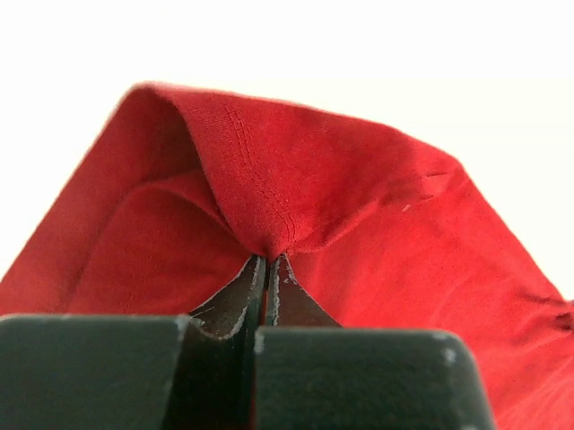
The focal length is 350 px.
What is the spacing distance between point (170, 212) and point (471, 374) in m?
0.132

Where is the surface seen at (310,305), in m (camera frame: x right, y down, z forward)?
(0.006, 0.022, 0.088)

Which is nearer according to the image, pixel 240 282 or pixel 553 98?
pixel 240 282

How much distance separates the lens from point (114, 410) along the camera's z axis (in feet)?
0.095

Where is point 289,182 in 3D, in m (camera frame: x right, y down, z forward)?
(0.002, -0.015, 0.154)

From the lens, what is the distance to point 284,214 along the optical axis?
0.499ft

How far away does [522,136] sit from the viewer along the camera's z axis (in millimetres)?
223

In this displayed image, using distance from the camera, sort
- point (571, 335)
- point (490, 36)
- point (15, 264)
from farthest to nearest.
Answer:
point (571, 335) > point (490, 36) > point (15, 264)

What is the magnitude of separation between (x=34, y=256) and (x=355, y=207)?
13.9 centimetres

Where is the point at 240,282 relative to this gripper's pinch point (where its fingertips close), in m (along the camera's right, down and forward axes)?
(-0.008, 0.002, -0.044)

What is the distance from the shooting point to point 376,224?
0.190 m

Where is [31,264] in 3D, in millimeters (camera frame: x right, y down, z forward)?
(-97, 18, 133)

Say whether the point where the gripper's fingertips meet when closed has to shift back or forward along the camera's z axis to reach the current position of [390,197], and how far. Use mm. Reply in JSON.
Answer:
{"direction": "forward", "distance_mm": 33}

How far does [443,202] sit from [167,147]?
155 millimetres

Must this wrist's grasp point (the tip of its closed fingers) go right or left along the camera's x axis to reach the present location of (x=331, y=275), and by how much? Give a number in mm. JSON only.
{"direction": "right", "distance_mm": 30}

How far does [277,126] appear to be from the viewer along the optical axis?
0.148m

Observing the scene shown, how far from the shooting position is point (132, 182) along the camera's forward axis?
0.139 meters

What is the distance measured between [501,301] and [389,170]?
15.1cm

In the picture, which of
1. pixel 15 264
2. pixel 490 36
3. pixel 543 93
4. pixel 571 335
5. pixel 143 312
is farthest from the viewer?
pixel 571 335

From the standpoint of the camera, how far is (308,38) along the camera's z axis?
0.146 metres

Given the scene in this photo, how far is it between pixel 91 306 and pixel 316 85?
0.441 ft

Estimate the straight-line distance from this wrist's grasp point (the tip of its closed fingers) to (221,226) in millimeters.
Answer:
26

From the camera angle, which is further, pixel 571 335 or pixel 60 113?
pixel 571 335

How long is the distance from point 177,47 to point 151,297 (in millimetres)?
102

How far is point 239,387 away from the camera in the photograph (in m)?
0.058

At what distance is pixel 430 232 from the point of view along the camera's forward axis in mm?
209

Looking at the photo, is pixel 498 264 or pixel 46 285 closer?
pixel 46 285
